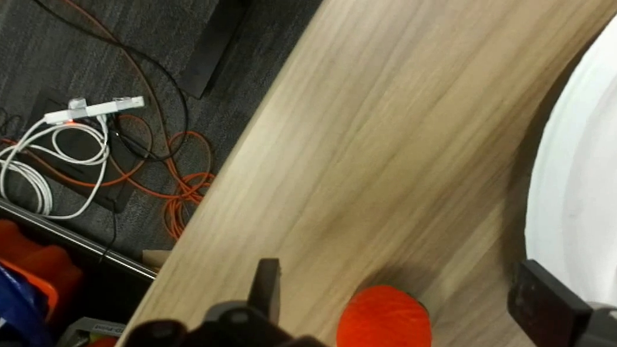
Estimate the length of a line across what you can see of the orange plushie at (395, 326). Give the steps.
Real size ≈ 4.2 cm
Edges: (335, 337), (429, 320)
Size in pixels = sqrt((429 - 335)^2 + (337 - 320)^2) = 96 px
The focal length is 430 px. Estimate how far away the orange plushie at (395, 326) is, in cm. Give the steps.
Distance from the camera = focal length * real size / size in pixels = 430 * 4.2 / 96 = 18.8 cm
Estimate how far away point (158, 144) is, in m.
1.30
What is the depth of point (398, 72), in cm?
19.0
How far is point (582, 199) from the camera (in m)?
0.20
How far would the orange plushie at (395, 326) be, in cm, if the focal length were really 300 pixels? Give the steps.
Distance from the camera = focal length * real size / size in pixels = 300 * 4.2 / 96 = 13.1 cm
